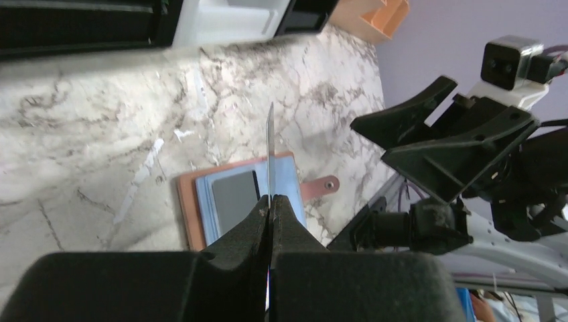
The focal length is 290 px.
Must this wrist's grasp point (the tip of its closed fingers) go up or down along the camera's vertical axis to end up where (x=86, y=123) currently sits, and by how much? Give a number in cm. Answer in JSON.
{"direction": "up", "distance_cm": 4.2}

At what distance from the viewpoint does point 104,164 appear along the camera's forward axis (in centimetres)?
16.9

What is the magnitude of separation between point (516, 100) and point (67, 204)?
1.166 feet

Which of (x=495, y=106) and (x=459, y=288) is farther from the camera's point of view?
(x=459, y=288)

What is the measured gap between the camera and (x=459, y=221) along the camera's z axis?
1.450 ft

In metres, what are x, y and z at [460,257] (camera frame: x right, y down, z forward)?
(0.439, 0.235, 0.727)

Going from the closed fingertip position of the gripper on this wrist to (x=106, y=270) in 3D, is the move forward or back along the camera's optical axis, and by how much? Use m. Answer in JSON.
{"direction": "back", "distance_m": 0.117}

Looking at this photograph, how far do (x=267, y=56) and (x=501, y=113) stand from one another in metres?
0.230

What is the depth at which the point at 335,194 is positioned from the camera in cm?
42.7

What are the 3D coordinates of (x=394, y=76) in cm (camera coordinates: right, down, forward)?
(26.9, -22.0, 72.4)

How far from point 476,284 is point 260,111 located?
2.400ft

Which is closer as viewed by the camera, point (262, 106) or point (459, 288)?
point (262, 106)

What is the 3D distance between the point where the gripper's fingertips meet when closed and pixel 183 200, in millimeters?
86

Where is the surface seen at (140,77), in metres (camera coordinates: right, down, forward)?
(-0.098, -0.058, 0.194)

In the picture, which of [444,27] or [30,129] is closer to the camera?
[30,129]

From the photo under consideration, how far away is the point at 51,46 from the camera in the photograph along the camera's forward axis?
0.409 ft

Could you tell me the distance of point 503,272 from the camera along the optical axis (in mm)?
691

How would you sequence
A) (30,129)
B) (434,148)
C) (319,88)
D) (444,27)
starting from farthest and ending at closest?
(444,27)
(319,88)
(434,148)
(30,129)

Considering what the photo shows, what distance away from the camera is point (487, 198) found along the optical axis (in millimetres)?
333

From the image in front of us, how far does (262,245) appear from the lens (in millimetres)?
86

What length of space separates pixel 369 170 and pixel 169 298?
0.565 meters

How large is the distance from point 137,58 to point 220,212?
0.404ft

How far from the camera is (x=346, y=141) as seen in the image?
0.485 m

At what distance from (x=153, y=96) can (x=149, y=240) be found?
0.097 metres

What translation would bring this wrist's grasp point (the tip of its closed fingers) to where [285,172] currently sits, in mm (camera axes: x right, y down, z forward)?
(6, -10, 161)

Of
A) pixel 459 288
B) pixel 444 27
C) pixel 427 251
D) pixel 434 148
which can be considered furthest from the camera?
pixel 459 288

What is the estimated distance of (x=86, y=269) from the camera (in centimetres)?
3.2
